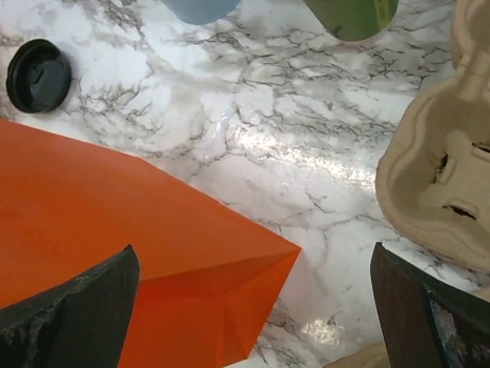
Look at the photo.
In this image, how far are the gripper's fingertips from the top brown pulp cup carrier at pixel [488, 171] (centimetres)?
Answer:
19.4
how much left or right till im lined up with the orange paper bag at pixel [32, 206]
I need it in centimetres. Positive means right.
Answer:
-11.3
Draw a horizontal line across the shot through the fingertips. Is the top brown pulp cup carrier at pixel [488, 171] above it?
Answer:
yes
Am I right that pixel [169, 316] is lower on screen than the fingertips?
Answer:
yes
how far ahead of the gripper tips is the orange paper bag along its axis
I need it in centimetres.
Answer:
5.1
